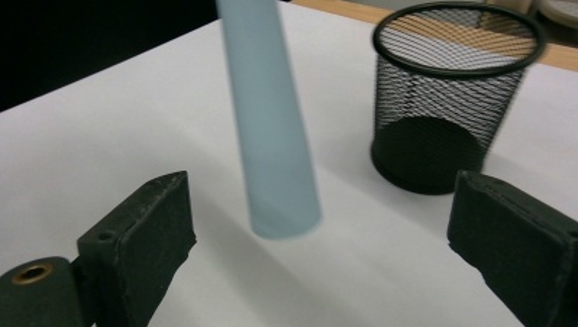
[request] Measure pixel x=138, y=317 to pixel x=183, y=70, straight line. Answer in metres. Just the number.
[reply] 0.380
[request] Identify the one closer to the camera: pixel x=183, y=70 or pixel x=176, y=149.
[reply] pixel x=176, y=149
[request] Which one is more in the foreground, pixel x=316, y=71 or pixel x=138, y=317?
[reply] pixel x=138, y=317
[request] Could you check which is nearer to the camera, pixel x=352, y=297 or pixel x=204, y=65?
[reply] pixel x=352, y=297
